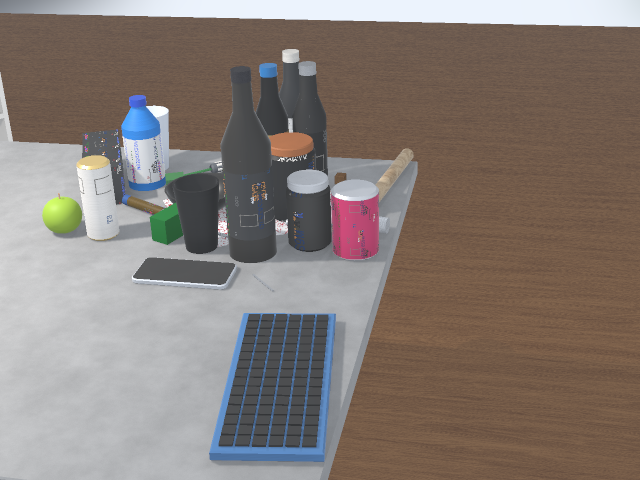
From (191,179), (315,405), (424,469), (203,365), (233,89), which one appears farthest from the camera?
(424,469)

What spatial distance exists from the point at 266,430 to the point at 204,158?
89.5 centimetres

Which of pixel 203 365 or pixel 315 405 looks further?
pixel 203 365

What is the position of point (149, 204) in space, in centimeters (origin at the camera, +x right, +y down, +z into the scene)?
(-29.5, -6.1, 168.3)

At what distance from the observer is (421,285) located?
3.115 meters

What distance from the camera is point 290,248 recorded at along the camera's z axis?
5.123 feet

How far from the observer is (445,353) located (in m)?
2.766

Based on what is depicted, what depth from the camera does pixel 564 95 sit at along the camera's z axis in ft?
15.478

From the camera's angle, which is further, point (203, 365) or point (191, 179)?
point (191, 179)

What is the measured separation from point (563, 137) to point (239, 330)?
3.179 m

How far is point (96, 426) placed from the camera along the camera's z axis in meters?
1.165

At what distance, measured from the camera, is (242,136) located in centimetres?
143.5

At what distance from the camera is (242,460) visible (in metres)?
1.098

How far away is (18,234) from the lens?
1.637 meters

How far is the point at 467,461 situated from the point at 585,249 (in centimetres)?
120.4

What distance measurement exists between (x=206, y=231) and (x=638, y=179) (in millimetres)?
2689

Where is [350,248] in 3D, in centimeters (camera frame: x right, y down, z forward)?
(4.7, 1.3, 150.3)
